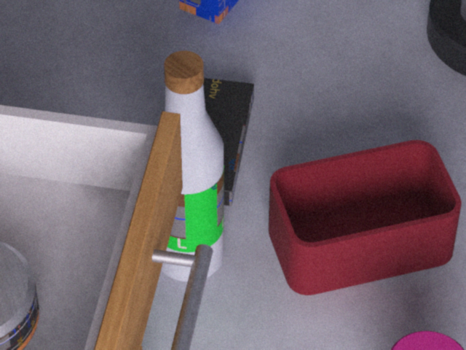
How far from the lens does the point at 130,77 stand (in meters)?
1.519

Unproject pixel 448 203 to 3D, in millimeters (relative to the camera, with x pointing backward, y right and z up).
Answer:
(-1353, 184, -24)

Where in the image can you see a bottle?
(196, 165)

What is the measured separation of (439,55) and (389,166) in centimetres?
18.6

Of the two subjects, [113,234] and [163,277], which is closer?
[113,234]

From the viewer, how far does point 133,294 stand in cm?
92.5

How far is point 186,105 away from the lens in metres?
1.217

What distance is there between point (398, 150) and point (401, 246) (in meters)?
0.092

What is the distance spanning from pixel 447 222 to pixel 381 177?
9.4 cm

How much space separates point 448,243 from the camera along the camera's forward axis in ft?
4.426

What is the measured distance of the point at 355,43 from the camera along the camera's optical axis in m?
1.550

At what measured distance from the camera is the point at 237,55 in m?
1.539

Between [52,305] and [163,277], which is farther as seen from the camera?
[163,277]

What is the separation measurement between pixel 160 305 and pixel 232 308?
6.1 cm

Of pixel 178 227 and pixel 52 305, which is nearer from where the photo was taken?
pixel 52 305

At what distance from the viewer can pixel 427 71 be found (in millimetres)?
1525

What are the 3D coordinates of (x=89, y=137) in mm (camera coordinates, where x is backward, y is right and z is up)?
(-1026, -92, 24)

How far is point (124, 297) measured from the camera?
2.991ft
